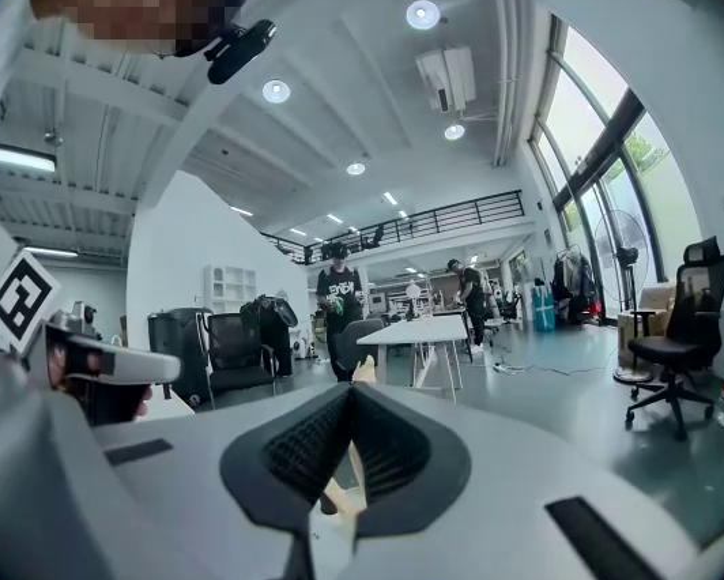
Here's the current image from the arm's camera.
In camera coordinates, pixel (396, 354) has a depth of 3.5 m.
A string stretched from pixel (501, 349) to pixel (293, 252) would measure 7.1 m.
The distance between the lens and pixel (317, 236) is 8.7 m.
In camera coordinates, pixel (380, 162) has a depth of 6.1 m.
Comparing pixel (501, 349) and pixel (414, 120), the smaller distance from the camera belongs to pixel (501, 349).
The distance from the camera to pixel (238, 189) is 6.4 m.
Pixel (293, 252) lies at roughly 7.5 m from the camera.
